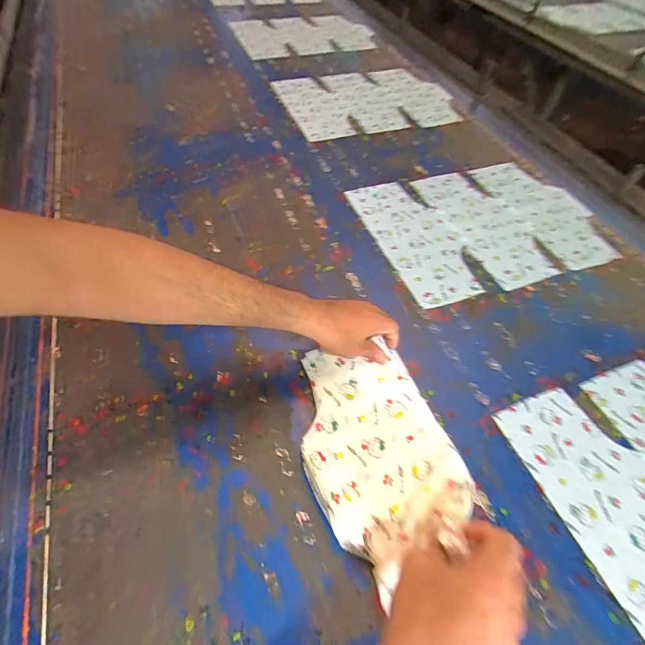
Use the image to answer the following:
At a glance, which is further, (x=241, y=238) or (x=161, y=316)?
(x=241, y=238)

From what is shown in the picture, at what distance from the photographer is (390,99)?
97.9cm

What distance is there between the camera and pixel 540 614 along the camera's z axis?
14.74 inches

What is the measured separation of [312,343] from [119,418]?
0.877 feet

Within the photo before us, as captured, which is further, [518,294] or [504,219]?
[504,219]

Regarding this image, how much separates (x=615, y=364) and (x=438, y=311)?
0.259m

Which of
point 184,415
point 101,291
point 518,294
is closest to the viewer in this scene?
point 101,291

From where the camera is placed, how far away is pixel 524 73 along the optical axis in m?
1.557

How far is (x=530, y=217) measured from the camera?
741 millimetres

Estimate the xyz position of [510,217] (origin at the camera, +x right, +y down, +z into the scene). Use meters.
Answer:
(0.368, -0.206, 0.740)

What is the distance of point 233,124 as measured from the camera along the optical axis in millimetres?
941

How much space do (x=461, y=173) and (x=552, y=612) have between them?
763mm

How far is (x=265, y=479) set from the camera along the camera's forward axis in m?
0.443

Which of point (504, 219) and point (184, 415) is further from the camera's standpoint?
point (504, 219)

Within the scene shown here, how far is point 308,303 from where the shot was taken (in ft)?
1.498

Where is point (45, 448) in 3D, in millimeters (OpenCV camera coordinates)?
(-331, 151, 451)

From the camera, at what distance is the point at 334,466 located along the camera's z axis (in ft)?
1.413

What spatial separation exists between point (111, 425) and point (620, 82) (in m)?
1.731

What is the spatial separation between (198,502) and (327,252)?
44.0cm

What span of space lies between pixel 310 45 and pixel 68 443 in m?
1.368

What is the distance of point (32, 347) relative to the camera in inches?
20.84

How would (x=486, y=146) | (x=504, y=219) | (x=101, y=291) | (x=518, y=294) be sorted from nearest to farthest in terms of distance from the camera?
(x=101, y=291), (x=518, y=294), (x=504, y=219), (x=486, y=146)

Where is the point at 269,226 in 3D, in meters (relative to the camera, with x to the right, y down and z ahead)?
(-0.099, -0.177, 0.698)
